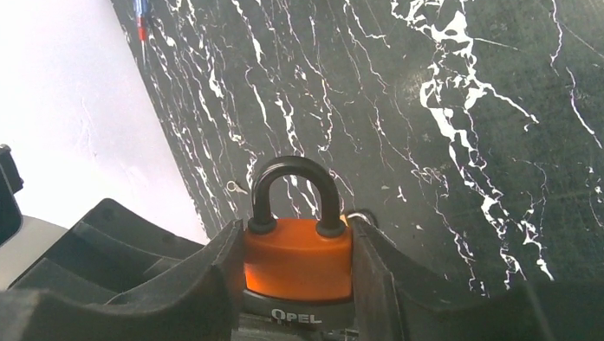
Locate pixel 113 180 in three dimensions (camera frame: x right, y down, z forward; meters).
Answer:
(-0.371, 0.020, 0.739)

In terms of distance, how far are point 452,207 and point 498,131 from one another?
0.252ft

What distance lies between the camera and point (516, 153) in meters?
0.266

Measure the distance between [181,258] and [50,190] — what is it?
0.628 metres

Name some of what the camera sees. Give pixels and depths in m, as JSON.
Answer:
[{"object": "orange padlock", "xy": [296, 260], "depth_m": 0.136}]

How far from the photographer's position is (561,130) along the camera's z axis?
0.241m

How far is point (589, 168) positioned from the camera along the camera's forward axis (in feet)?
0.771

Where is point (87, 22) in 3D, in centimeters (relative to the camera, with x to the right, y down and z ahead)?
(-44.4, -30.7, 78.6)

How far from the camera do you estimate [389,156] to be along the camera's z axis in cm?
35.2

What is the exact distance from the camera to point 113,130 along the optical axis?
764mm

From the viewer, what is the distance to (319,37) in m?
0.376

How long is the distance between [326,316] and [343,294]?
0.038 ft

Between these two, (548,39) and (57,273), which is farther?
(548,39)

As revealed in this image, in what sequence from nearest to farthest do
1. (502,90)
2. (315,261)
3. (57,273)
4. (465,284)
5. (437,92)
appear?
1. (315,261)
2. (57,273)
3. (502,90)
4. (437,92)
5. (465,284)

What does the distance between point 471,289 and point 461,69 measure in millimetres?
189

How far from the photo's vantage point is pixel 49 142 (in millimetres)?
695

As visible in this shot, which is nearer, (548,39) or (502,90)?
(548,39)

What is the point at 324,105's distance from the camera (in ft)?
1.302
